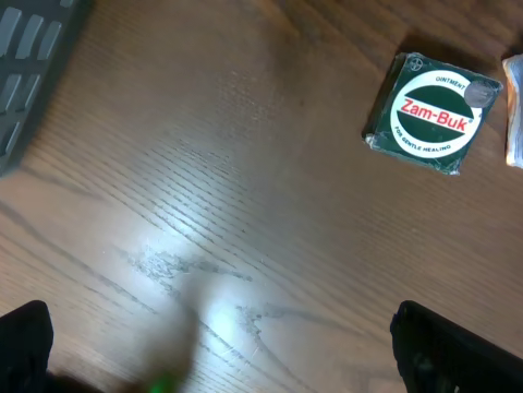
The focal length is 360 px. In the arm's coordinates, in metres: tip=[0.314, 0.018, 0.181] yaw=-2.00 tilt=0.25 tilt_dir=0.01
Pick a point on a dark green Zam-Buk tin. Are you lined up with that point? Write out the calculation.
Dark green Zam-Buk tin: at (434, 112)
Spot straight below the gripper: (243, 183)
Error right in the picture: about 0.124 m
Error up in the picture: about 0.057 m
Picture right, in the arm's axes = (cos(yaw), sin(yaw)) = (cos(-2.00), sin(-2.00)) = (-0.416, -0.909)
Picture up, in the arm's axes = (-sin(yaw), cos(yaw)) = (0.909, -0.416)
Move = error right * picture right + error up * picture up = 0.124 * (-0.416, -0.909) + 0.057 * (0.909, -0.416) = (0.000, -0.136) m
Goal = tip + move = (0.314, 0.018) + (0.000, -0.136) = (0.314, -0.118) m
Length of the move = sqrt(0.000^2 + (-0.136)^2) = 0.136 m
Lined up (within 0.02 m)? 0.136 >= 0.02, so no
